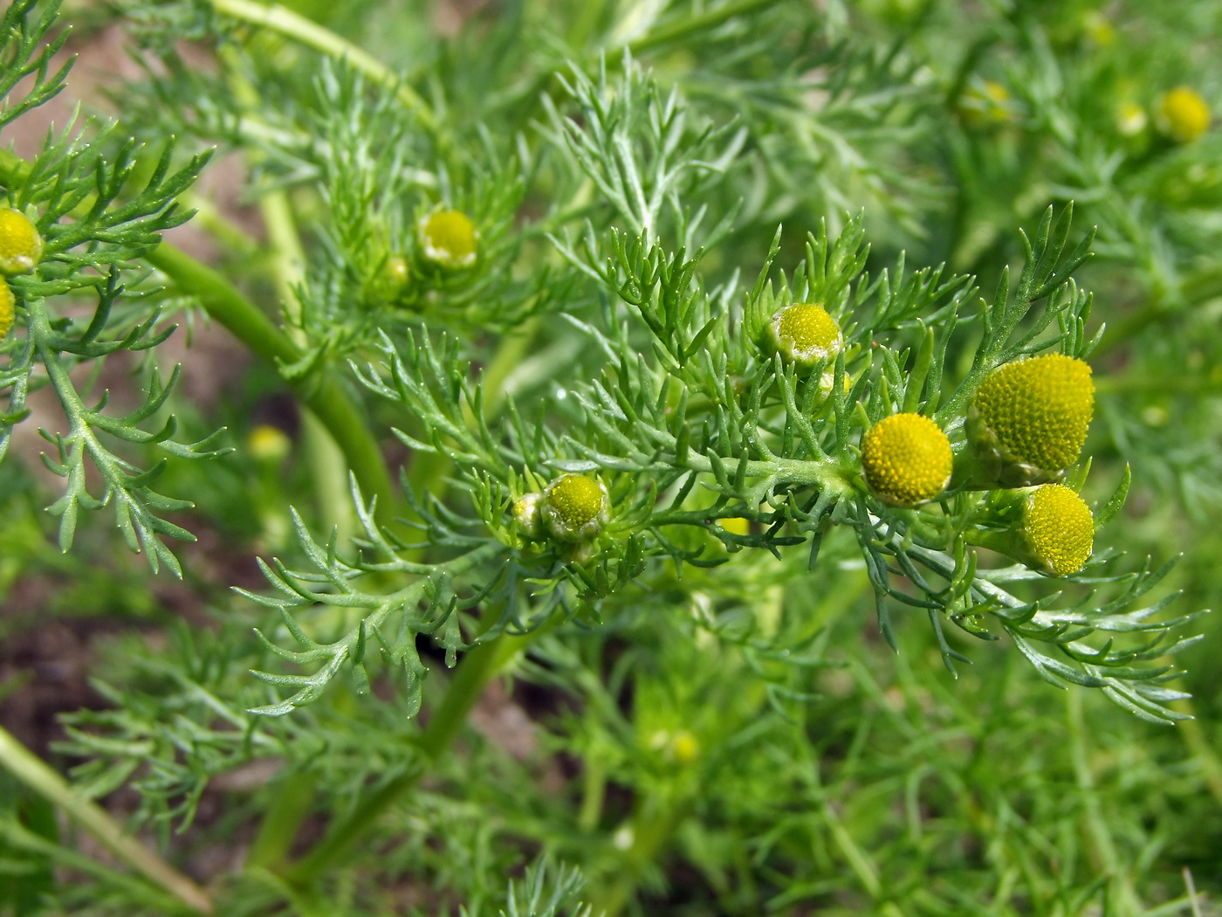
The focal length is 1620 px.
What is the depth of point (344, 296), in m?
0.134
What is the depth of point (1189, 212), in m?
0.195
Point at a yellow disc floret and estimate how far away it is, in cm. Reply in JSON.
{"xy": [1039, 409], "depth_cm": 9.8}
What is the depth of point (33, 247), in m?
0.106
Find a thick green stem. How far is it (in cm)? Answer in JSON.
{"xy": [284, 352], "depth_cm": 13.6}
